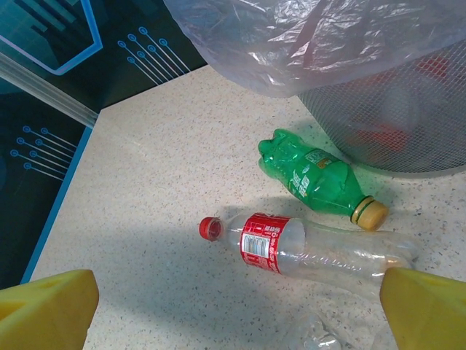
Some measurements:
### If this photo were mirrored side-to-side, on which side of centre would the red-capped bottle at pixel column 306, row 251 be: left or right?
left

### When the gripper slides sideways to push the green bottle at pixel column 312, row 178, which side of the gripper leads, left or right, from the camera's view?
right

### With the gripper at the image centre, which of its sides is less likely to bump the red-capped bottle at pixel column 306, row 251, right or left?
left

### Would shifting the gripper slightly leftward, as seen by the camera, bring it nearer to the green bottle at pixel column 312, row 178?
no

